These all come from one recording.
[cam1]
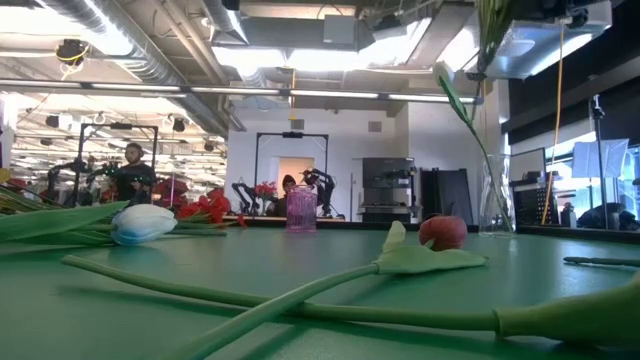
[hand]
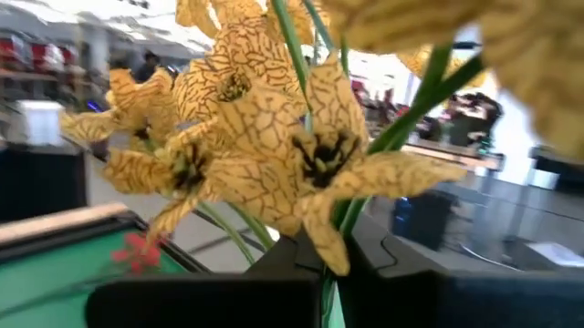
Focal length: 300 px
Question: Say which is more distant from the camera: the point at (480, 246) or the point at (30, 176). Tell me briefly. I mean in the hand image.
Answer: The point at (480, 246), by depth.

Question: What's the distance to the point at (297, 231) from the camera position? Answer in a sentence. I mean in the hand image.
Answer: That's 0.08 metres.

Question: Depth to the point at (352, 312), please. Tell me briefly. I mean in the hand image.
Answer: Looks like 0.07 metres.

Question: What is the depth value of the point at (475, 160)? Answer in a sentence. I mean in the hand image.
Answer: It's roughly 2.44 metres from the lens.

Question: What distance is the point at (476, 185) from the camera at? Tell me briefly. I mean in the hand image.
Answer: 2.65 metres.

